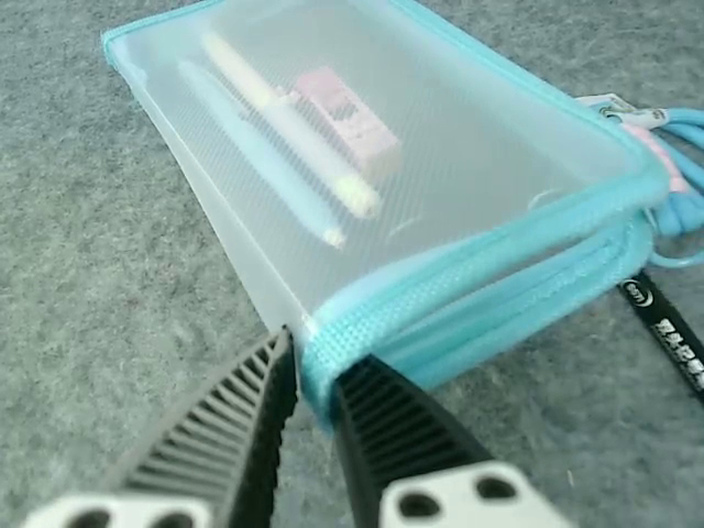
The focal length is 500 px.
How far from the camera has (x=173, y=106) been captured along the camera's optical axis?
0.705 feet

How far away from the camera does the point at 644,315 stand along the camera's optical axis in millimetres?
163

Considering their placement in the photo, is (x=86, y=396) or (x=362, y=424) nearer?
(x=362, y=424)

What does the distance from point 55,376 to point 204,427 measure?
127mm

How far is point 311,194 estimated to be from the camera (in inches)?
7.14

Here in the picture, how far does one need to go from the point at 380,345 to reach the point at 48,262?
0.160m

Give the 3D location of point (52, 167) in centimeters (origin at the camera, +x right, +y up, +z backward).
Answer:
(-13.8, 4.7, -23.0)

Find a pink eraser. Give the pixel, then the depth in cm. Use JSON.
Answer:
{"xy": [343, 110], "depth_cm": 20.2}

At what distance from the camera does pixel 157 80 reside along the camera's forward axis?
22.5 centimetres

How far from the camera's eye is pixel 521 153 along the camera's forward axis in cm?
18.0

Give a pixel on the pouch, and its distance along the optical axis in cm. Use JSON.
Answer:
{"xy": [363, 165], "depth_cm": 18.6}

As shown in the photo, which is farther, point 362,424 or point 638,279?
point 638,279

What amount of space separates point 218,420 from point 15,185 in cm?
19.6

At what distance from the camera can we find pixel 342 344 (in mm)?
118

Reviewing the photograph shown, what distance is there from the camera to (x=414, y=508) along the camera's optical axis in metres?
0.075

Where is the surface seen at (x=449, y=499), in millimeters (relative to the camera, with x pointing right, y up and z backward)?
(14, -33, -72)

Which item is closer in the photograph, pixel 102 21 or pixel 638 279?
pixel 638 279

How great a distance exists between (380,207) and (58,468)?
0.481 ft

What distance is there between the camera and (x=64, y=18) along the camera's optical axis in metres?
0.268
